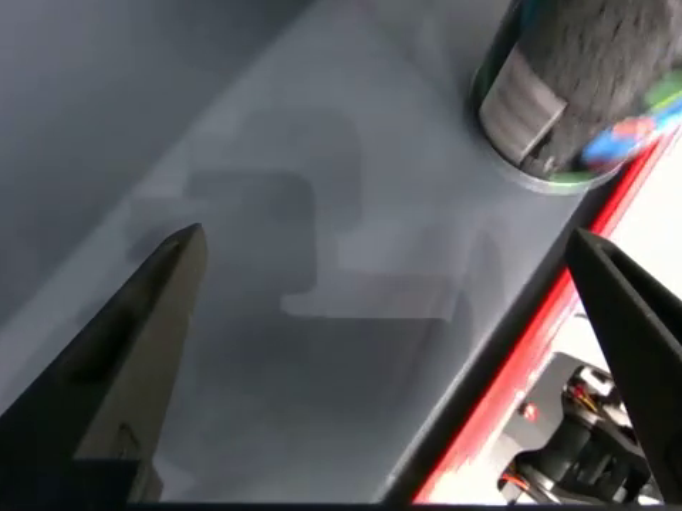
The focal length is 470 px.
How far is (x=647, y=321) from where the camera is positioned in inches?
3.64

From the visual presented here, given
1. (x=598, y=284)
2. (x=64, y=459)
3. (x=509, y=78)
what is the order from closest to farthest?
(x=64, y=459) < (x=598, y=284) < (x=509, y=78)

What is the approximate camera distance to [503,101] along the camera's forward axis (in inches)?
6.01

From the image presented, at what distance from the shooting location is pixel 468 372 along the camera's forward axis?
0.155 meters

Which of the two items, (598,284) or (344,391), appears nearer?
(598,284)

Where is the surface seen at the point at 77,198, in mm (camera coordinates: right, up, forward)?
(-97, 21, 176)

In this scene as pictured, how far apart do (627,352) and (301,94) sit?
0.144 meters

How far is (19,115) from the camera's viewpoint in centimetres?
18.6

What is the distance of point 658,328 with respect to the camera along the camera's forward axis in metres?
0.089

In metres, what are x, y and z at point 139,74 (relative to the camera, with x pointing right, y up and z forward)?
(-0.080, 0.072, 0.190)

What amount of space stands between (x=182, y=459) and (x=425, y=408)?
0.261 ft

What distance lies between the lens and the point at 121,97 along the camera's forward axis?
0.187 meters

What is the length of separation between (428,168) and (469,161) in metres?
0.016

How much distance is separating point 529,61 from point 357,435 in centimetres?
12.5

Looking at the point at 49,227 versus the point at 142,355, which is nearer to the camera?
the point at 142,355

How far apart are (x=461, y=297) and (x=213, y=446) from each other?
9.6 centimetres

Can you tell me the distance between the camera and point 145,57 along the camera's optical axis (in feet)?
0.630

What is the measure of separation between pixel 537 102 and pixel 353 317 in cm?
8.9

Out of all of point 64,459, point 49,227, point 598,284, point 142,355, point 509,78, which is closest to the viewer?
point 64,459

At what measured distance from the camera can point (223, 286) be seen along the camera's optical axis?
16.5 centimetres

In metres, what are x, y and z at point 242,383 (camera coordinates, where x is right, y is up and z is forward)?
(-0.032, -0.043, 0.156)

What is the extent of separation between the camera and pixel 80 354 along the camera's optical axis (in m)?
0.085

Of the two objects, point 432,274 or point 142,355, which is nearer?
point 142,355
